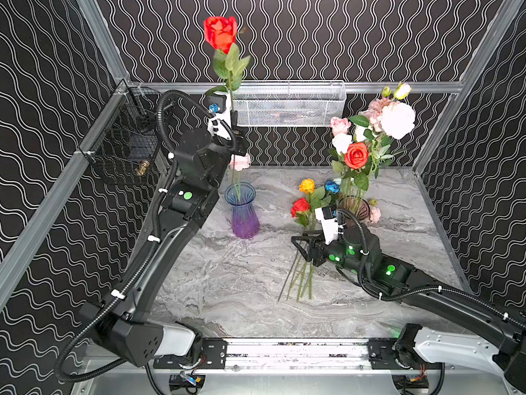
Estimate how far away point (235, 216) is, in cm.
90.4
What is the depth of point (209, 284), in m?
0.888
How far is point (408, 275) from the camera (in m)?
0.540
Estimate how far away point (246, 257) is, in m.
0.954
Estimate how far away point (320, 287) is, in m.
0.881
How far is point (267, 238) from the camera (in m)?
0.998
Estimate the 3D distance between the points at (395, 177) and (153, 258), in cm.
107.2
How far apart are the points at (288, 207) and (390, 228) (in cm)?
40.2
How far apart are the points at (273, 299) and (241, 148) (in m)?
0.522
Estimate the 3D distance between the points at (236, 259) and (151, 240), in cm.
52.6
